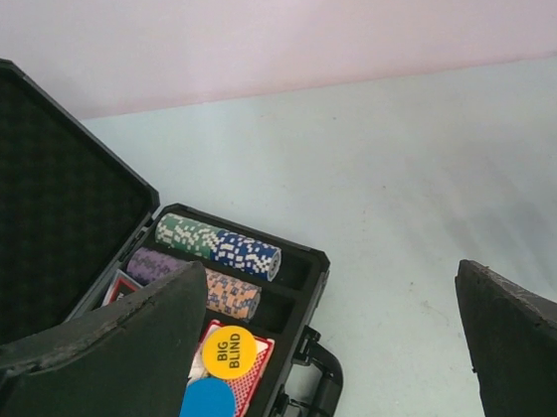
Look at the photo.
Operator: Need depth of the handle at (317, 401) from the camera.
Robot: 41.1 centimetres.
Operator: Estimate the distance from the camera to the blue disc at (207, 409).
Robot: 37.2 centimetres.
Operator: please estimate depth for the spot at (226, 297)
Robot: 43.5 centimetres.
